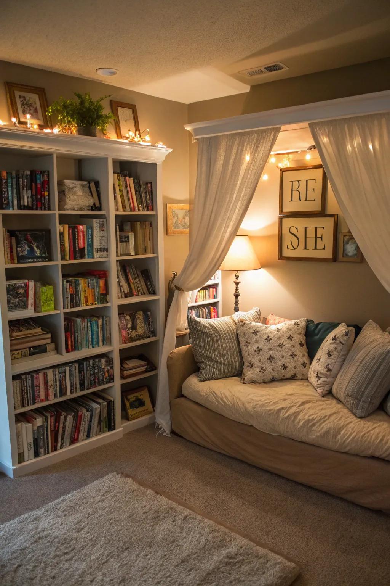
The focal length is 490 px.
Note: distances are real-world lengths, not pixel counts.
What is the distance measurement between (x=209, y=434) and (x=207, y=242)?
54.7 inches

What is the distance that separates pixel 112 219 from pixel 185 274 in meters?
0.69

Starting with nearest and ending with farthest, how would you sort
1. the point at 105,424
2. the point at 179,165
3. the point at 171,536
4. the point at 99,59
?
the point at 171,536
the point at 99,59
the point at 105,424
the point at 179,165

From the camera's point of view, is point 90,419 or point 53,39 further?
point 90,419

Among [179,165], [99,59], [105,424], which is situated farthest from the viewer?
[179,165]

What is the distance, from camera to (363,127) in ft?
9.33

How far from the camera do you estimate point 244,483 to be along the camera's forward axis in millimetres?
3074

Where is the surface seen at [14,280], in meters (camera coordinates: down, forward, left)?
(-0.08, 3.12, 1.15)

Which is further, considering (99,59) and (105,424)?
(105,424)

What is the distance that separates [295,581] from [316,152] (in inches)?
111

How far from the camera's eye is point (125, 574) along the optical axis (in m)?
2.30

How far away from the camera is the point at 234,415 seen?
10.7ft

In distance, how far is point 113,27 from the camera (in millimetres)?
2564

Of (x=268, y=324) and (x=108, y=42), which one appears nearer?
(x=108, y=42)

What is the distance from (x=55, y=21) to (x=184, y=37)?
69 cm

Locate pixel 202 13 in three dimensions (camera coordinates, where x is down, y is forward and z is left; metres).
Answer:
(-1.38, 2.41, -0.04)

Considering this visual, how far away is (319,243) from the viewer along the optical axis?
3.75 m

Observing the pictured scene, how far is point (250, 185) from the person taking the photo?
3375 millimetres

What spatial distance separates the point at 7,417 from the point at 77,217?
4.90ft

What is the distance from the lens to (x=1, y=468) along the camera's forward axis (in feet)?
10.9

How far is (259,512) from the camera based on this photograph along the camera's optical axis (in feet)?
9.10

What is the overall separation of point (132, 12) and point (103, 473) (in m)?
2.70

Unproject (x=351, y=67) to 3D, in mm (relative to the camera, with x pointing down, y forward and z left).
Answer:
(-1550, 3359, -1078)
